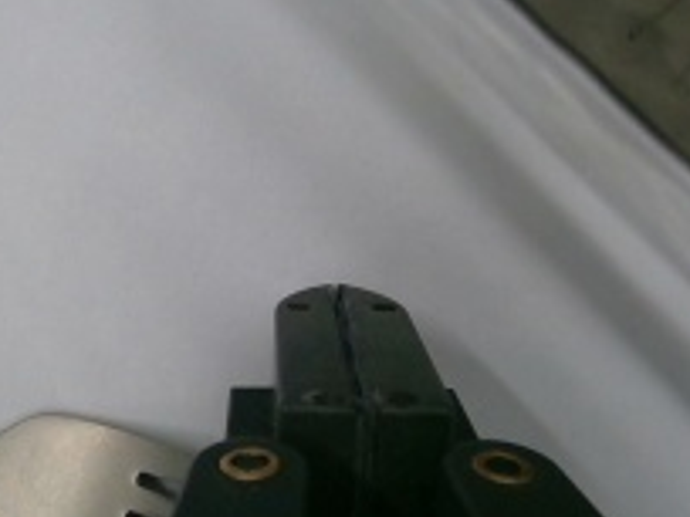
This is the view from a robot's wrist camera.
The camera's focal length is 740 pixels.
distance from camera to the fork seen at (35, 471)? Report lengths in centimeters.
Somewhere near 10.6 cm.
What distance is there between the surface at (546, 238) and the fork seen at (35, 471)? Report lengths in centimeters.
approx 8.9 cm
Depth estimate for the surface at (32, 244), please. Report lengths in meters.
The camera is 0.115 m from the surface at (32, 244).
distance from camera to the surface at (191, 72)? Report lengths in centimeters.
Looks like 12.5 cm.
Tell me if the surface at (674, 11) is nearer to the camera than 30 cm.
yes
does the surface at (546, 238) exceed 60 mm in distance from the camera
yes
